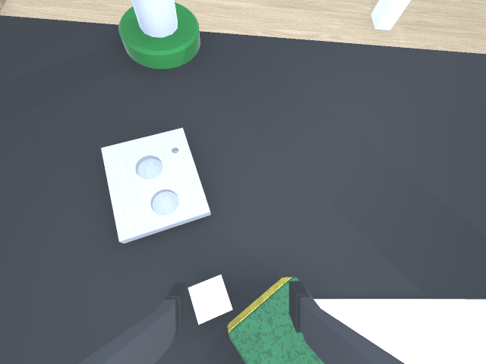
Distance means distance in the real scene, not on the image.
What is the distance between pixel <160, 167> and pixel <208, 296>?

roughly 12 cm

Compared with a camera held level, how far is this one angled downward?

roughly 68°

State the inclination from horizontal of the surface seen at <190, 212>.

roughly 1°

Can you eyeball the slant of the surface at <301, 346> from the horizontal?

roughly 0°

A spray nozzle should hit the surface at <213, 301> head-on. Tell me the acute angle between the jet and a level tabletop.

roughly 90°

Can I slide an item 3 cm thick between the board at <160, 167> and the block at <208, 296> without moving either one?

yep

